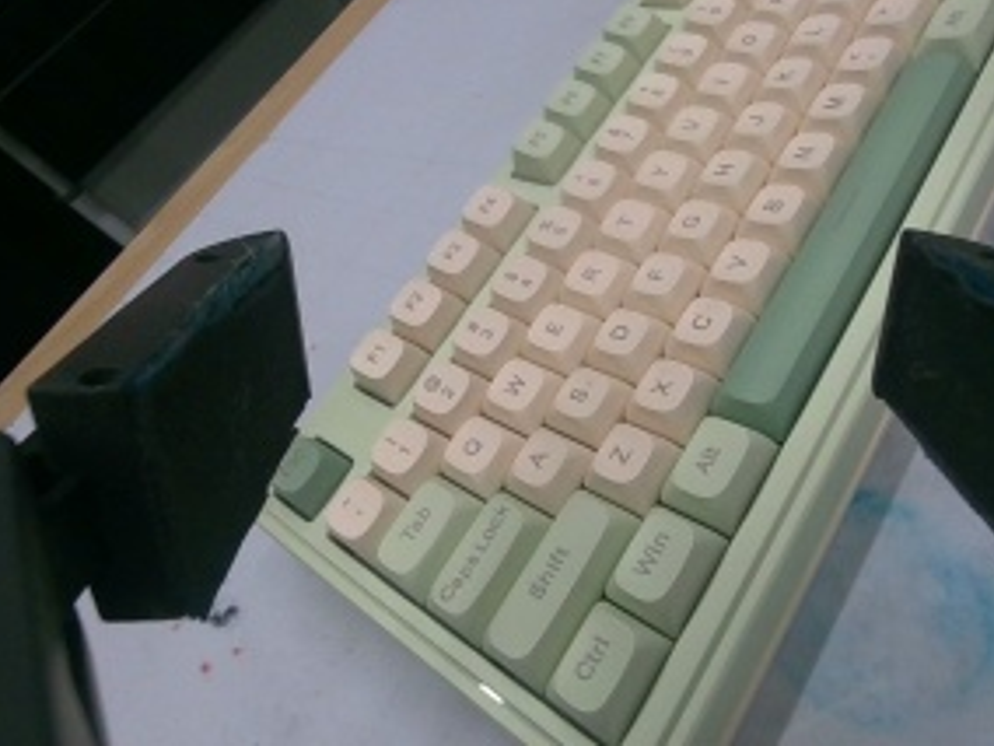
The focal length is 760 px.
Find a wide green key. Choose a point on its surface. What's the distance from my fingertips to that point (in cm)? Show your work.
Where the fingertips would meet: pixel (587, 294), depth ≈ 10.8 cm
Wide green key: pixel (778, 369), depth ≈ 16.7 cm
Ahead = object depth - fingertip depth = 16.7 - 10.8 = 5.9 cm
Right of the fingertips ≈ 4.5 cm
Down from the fingertips ≈ 1.4 cm
Straight-line distance = √(ahead² + right² + down²) = √(5.9² + 4.5² + 1.4²) = 7.6 cm
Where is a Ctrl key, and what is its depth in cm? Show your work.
Position in the image: (610, 663)
Edge pixels: (567, 650), (642, 695)
Span in pixels = √((642 - 567)² + (695 - 650)²) = 87 px
Physical span ≈ 1.7 cm
Depth = focal length · physical span / span in pixels = 760 · 1.7 / 87 = 14.9 cm
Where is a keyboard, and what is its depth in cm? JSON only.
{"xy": [572, 471], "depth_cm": 17.7}
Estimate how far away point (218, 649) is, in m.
0.231
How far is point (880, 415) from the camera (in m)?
0.172
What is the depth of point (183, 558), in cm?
7.4
